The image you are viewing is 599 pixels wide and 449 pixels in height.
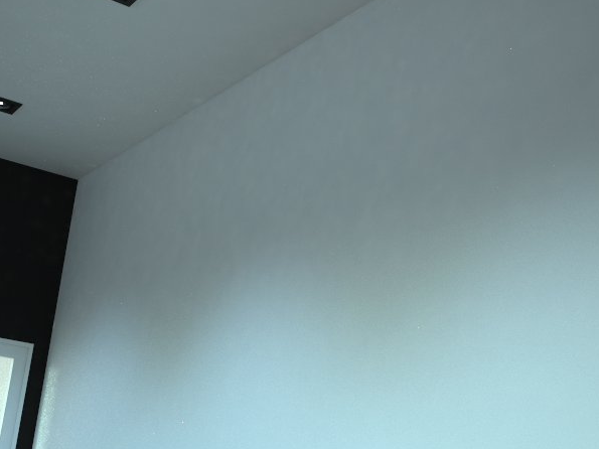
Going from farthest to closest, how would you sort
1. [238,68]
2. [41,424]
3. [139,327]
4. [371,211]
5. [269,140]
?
1. [41,424]
2. [139,327]
3. [238,68]
4. [269,140]
5. [371,211]

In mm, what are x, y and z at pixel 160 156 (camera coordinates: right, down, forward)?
(-1047, -512, 6657)

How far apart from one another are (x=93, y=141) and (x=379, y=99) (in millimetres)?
3324

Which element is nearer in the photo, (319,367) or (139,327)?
(319,367)

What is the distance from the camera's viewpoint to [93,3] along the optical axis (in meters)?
5.04

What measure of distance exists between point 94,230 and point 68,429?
1656mm

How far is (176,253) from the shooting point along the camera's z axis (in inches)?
237

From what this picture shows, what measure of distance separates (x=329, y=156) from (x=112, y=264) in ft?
9.11

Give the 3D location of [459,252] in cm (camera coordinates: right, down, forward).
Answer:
(67, 12, 380)

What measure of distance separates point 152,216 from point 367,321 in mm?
2760

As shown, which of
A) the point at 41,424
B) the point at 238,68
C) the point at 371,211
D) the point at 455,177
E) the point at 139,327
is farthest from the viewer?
the point at 41,424

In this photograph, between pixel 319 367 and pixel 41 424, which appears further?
pixel 41 424

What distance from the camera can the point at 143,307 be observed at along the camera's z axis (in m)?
6.26

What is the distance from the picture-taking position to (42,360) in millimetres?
7588

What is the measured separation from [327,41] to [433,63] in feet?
3.27

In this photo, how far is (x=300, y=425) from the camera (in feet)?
14.5

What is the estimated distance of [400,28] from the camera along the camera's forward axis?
453 centimetres

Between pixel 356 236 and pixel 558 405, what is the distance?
1470 mm

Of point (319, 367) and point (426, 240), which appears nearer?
point (426, 240)

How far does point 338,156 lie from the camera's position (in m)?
4.71

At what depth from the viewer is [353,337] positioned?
4.24 meters

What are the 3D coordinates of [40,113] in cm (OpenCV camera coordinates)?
(-197, -85, 666)

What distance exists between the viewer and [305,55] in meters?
5.25
